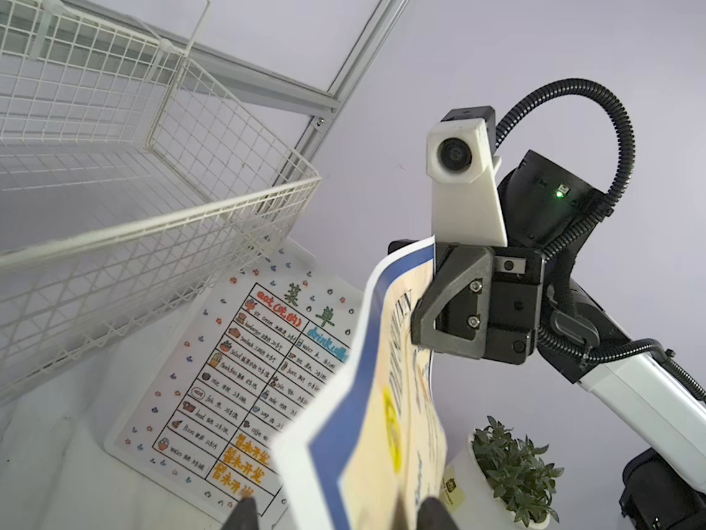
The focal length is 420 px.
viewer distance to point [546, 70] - 676 millimeters
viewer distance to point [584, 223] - 315 millimeters
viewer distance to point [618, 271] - 708 millimeters
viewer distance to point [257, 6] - 429 millimeters
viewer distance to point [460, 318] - 260 millimeters
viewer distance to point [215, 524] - 484 millimeters
